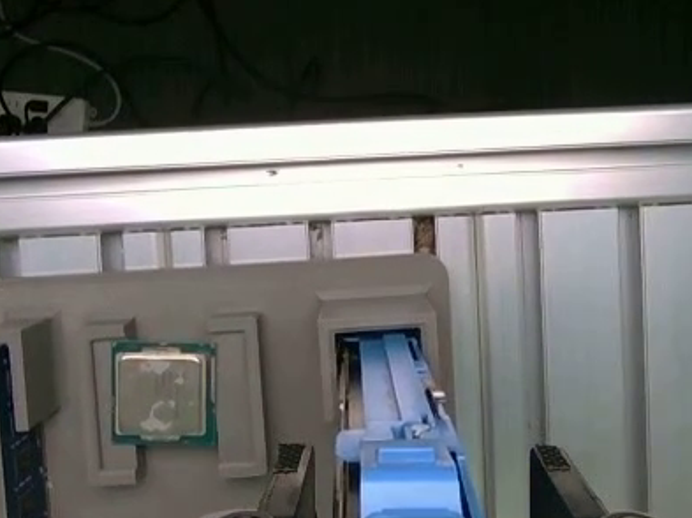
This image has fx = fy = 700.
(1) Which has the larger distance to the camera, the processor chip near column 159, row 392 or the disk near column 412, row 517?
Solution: the processor chip
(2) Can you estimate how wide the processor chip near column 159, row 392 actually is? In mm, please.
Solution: 37 mm
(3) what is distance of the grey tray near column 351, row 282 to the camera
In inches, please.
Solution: 10.3 in
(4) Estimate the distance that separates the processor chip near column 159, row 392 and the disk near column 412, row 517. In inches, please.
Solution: 6.5 in
